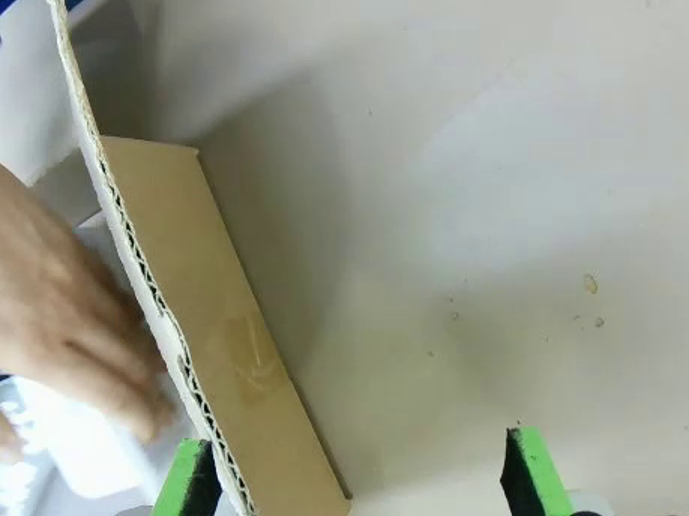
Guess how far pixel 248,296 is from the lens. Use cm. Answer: 32.2 cm
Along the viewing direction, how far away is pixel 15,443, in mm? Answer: 227 mm
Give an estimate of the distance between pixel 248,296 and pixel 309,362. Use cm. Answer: 5.5 cm
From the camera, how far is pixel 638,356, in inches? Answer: 10.6 in
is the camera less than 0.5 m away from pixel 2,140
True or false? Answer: true
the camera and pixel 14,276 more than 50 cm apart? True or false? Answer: false
